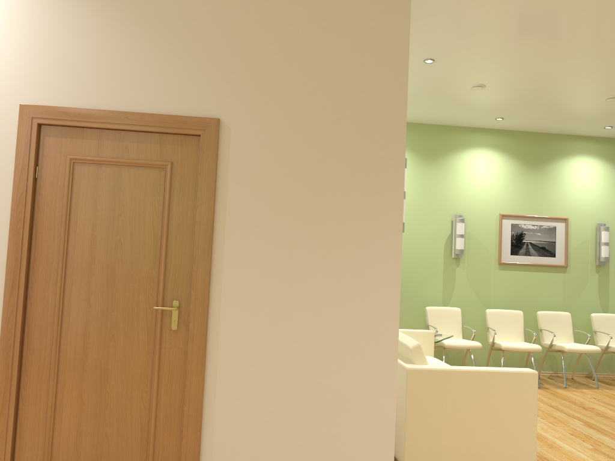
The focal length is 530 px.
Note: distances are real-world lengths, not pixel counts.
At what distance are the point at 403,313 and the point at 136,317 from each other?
192 inches

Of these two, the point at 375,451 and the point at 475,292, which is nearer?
the point at 375,451

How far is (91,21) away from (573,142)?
22.1ft

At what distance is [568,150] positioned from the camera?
24.5ft

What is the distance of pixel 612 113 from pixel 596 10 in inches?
114

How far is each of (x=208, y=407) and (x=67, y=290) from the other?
952 millimetres

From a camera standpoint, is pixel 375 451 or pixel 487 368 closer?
pixel 375 451

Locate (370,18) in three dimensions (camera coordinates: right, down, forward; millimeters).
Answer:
(354, -1195, 3006)

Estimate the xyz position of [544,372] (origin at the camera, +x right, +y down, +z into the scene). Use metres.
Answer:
(3.22, 1.93, 7.24)

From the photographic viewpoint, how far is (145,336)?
2791mm

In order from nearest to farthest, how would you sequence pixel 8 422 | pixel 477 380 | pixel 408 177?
pixel 8 422, pixel 477 380, pixel 408 177

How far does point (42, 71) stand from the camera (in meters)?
2.80

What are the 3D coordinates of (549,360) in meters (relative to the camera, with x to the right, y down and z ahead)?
(3.31, 1.77, 7.27)

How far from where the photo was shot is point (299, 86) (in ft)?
9.65

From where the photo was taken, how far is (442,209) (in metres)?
7.24

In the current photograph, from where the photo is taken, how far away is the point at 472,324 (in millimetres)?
7188

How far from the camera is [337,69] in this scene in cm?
297

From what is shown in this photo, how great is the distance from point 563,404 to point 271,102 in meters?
4.76

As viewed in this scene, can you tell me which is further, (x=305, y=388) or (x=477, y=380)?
(x=477, y=380)

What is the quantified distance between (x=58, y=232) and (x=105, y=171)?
40cm

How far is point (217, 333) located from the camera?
282 cm

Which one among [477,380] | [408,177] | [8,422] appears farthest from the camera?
[408,177]

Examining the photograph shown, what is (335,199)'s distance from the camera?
2925 mm
